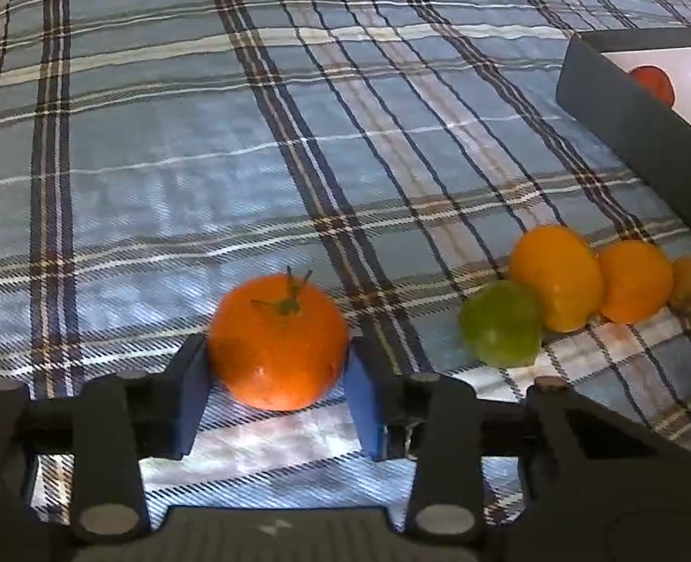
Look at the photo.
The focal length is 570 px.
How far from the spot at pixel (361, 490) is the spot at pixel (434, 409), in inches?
Roughly 2.8 inches.
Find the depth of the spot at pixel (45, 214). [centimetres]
Roughly 19.6 centimetres.
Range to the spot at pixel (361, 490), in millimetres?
Roughly 154 millimetres.
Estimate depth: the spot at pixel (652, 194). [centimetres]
Roughly 25.2 centimetres.
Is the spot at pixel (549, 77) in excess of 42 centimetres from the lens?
Nope.
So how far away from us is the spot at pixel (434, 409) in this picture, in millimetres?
Roughly 95 millimetres.
